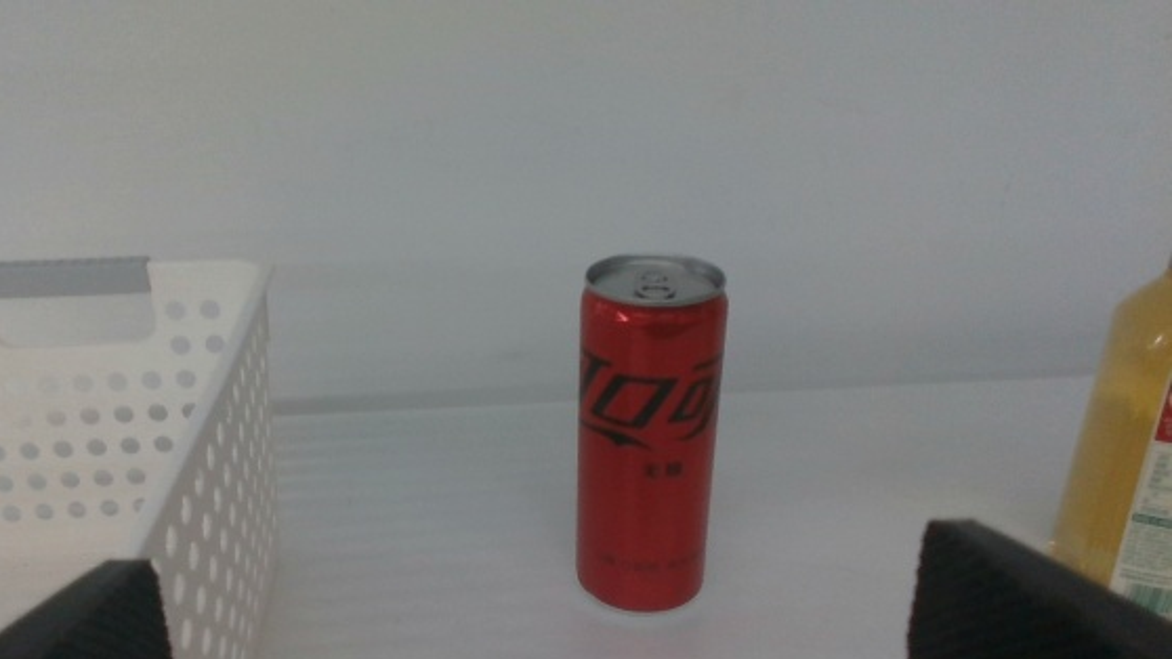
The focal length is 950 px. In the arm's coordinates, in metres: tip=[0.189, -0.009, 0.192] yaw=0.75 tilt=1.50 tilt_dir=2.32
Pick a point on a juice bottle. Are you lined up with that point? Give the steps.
Juice bottle: pixel (1128, 454)
Where the gripper would land if it went straight down: below the picture
Error right in the picture ≈ 0.238 m
Error up in the picture ≈ 0.219 m
Picture right, in the arm's axes = (cos(yaw), sin(yaw)) = (cos(0.75), sin(0.75)) = (0.732, 0.682)
Picture up, in the arm's axes = (-sin(yaw), cos(yaw)) = (-0.682, 0.732)
Move = error right × picture right + error up × picture up = 0.238 × (0.732, 0.682) + 0.219 × (-0.682, 0.732) = (0.025, 0.323) m
New position = tip + move = (0.189, -0.009) + (0.025, 0.323) = (0.214, 0.314) m
Length of the move = √(0.025² + 0.323²) = 0.324 m
Lined up (within 0.02 m)? 0.324 ≥ 0.02, so no
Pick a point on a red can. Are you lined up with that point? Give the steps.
Red can: pixel (654, 429)
Where the gripper would land if it went straight down: below the picture
Error right in the picture ≈ 0.054 m
Error up in the picture ≈ 0.215 m
Picture right, in the arm's axes = (cos(yaw), sin(yaw)) = (cos(0.75), sin(0.75)) = (0.732, 0.682)
Picture up, in the arm's axes = (-sin(yaw), cos(yaw)) = (-0.682, 0.732)
Move = error right × picture right + error up × picture up = 0.054 × (0.732, 0.682) + 0.215 × (-0.682, 0.732) = (-0.107, 0.194) m
New position = tip + move = (0.189, -0.009) + (-0.107, 0.194) = (0.082, 0.185) m
Length of the move = √((-0.107)² + 0.194²) = 0.222 m
Lined up (within 0.02 m)? 0.222 ≥ 0.02, so no
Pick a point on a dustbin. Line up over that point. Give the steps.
Dustbin: pixel (38, 483)
Where the gripper would land if it went straight down: below the picture
Error right in the picture ≈ -0.209 m
Error up in the picture ≈ 0.271 m
Picture right, in the arm's axes = (cos(yaw), sin(yaw)) = (cos(0.75), sin(0.75)) = (0.732, 0.682)
Picture up, in the arm's axes = (-sin(yaw), cos(yaw)) = (-0.682, 0.732)
Move = error right × picture right + error up × picture up = -0.209 × (0.732, 0.682) + 0.271 × (-0.682, 0.732) = (-0.338, 0.056) m
New position = tip + move = (0.189, -0.009) + (-0.338, 0.056) = (-0.149, 0.047) m
Length of the move = √((-0.338)² + 0.056²) = 0.343 m
Lined up to begin with (within 0.02 m)? 0.343 ≥ 0.02, so no
